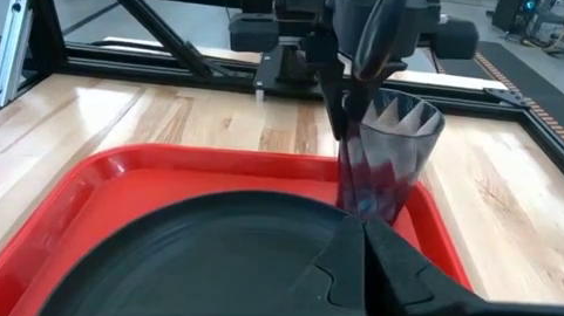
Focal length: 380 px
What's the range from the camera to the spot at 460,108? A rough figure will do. approx. 0.58 m
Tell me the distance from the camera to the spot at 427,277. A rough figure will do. approx. 0.07 m
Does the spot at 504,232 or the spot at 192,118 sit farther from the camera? the spot at 192,118
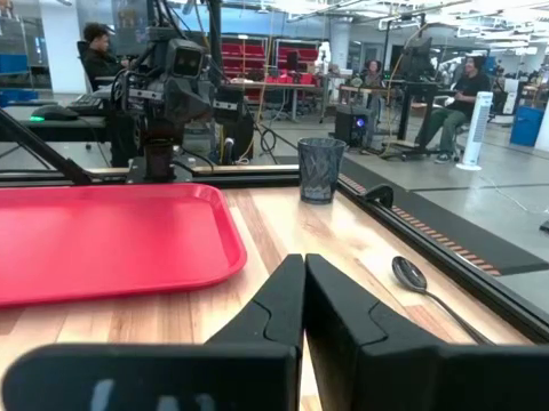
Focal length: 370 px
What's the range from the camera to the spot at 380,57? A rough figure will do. approx. 4.85 m
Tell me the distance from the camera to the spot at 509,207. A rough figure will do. approx. 3.12 m
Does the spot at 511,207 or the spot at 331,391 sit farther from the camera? the spot at 511,207
